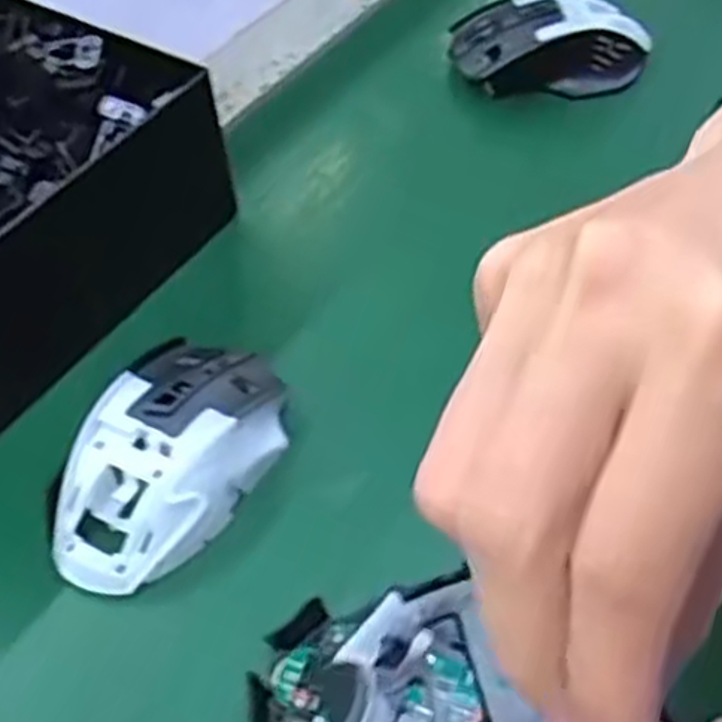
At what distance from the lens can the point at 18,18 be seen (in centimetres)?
49.8

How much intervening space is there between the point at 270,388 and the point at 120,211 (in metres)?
0.115

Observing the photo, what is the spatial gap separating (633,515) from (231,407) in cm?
27.9

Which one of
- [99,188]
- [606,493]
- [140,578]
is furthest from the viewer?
[99,188]

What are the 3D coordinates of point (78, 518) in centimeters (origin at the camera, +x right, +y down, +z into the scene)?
(-10.8, 6.0, 40.3)

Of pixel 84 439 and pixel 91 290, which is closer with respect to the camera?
pixel 84 439

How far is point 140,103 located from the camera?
469 millimetres

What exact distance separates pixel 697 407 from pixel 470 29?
0.481 metres

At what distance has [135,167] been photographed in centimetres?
47.4

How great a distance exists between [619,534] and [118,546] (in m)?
0.281

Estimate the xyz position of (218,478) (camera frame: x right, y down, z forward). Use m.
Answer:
(-0.056, 0.046, 0.407)

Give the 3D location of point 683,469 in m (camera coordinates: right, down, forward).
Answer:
(0.048, 0.016, 0.153)

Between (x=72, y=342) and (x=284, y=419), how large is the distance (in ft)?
0.362

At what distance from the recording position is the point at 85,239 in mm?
476

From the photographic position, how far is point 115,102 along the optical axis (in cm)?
46.7

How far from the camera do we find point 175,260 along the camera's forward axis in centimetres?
51.3

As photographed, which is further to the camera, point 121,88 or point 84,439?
point 121,88

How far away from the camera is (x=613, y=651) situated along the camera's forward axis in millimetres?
162

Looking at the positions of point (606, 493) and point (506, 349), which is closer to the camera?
point (606, 493)

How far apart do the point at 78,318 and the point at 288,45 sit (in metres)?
0.237

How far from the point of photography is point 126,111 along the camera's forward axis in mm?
467

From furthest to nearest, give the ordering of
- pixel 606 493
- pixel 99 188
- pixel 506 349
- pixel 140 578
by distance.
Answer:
pixel 99 188 > pixel 140 578 > pixel 506 349 > pixel 606 493

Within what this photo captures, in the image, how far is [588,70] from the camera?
1.843 feet
